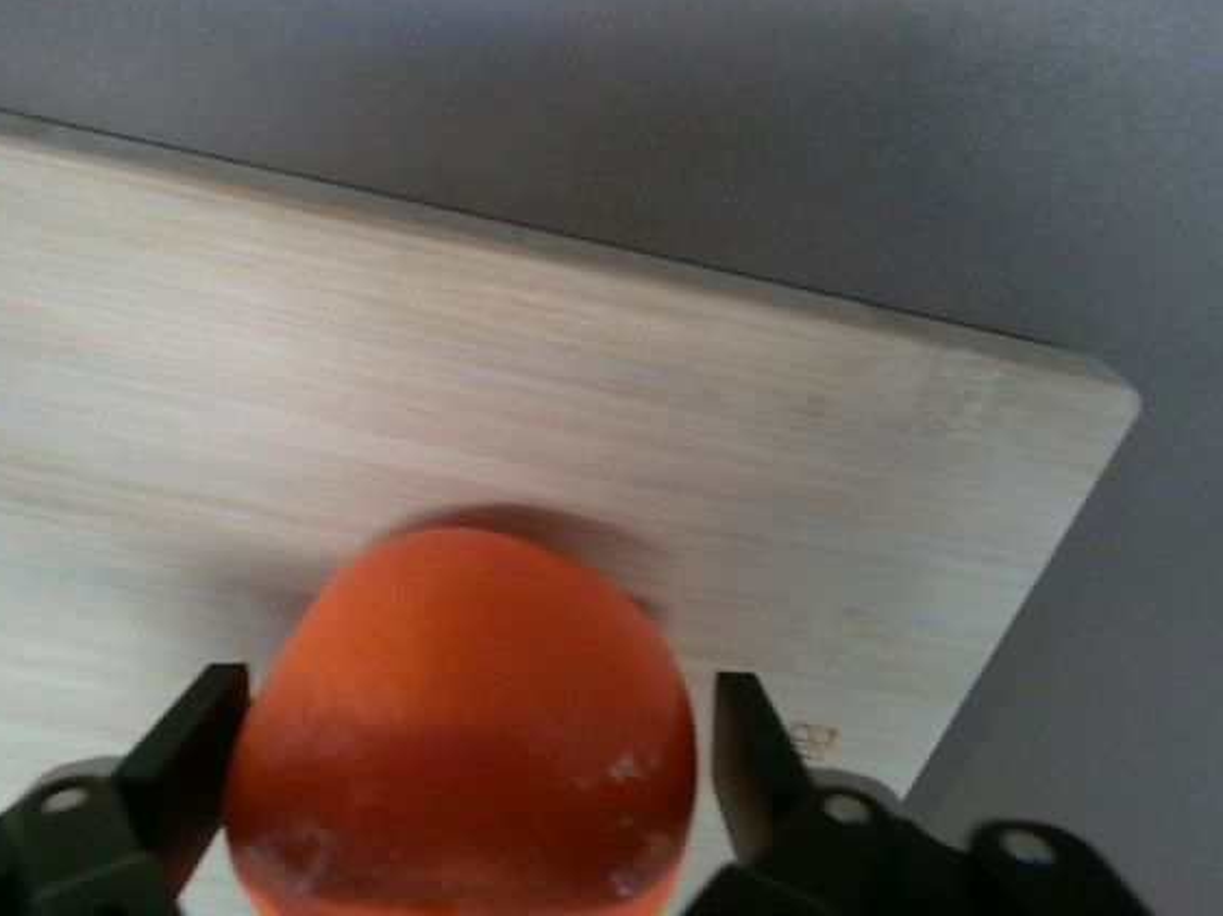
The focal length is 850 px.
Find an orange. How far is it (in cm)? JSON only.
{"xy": [462, 719], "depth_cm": 11.7}
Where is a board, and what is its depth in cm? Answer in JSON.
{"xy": [162, 351], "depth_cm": 13.9}
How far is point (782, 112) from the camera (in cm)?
13.4
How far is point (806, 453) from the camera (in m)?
0.145
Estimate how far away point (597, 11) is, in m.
0.128
